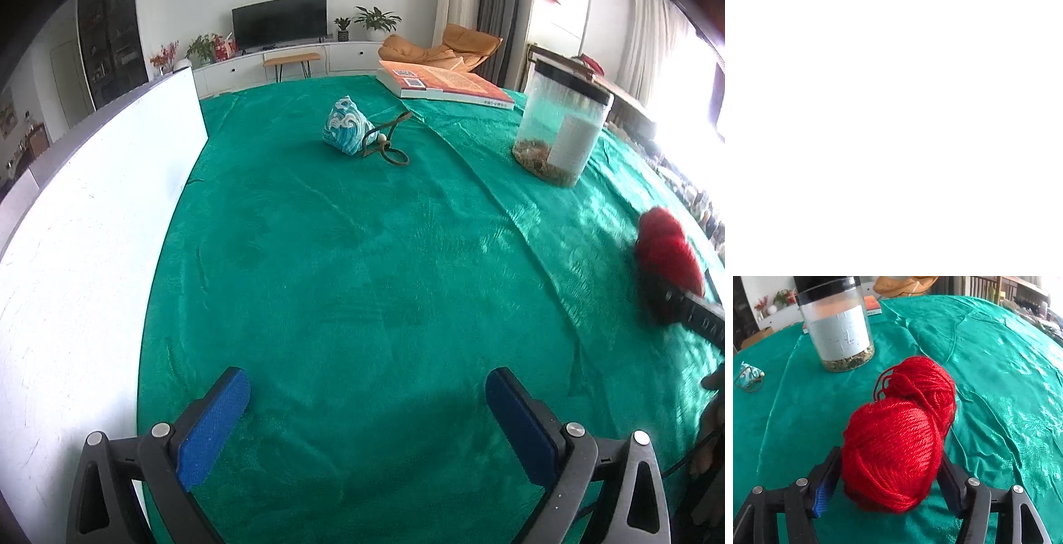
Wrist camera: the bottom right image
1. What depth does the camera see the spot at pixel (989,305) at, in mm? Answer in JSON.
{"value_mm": 418}
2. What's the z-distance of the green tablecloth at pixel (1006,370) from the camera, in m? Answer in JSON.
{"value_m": 0.187}
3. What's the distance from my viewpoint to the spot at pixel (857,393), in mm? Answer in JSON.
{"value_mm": 172}
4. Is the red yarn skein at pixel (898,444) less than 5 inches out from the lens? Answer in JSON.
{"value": true}
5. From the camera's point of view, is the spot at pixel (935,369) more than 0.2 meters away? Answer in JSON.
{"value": false}
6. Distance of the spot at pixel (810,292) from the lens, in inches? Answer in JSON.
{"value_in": 4.7}
